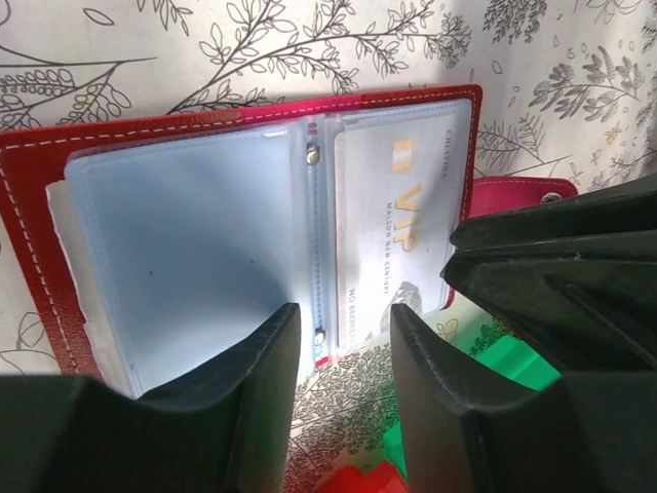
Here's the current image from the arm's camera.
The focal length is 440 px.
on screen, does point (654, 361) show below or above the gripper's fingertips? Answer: below
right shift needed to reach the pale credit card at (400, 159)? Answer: yes
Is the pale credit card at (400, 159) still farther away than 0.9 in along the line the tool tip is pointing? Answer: yes
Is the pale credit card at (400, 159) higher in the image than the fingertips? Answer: yes
